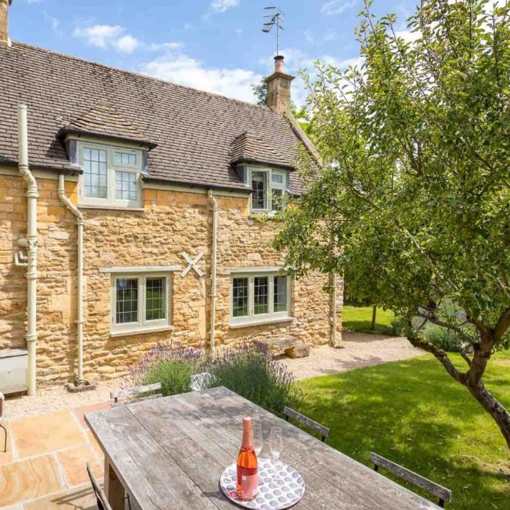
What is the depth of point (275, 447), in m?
2.885
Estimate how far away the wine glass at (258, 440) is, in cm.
281.1
